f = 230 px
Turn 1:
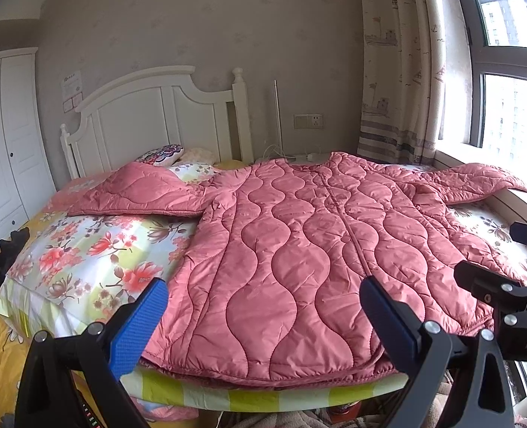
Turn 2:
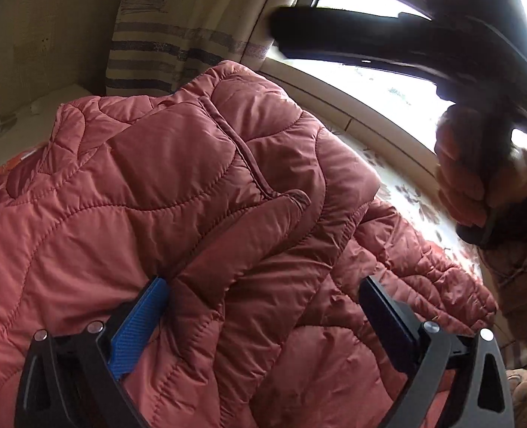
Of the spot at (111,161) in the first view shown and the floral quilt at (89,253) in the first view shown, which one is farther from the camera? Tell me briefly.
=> The spot at (111,161) in the first view shown is the more distant one.
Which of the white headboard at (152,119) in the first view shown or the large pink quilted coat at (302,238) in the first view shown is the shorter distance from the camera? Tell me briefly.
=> Closer: the large pink quilted coat
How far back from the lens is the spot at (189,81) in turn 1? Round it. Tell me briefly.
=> The depth is 115 centimeters.
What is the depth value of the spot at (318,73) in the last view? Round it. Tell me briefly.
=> Roughly 42 centimeters from the viewpoint.
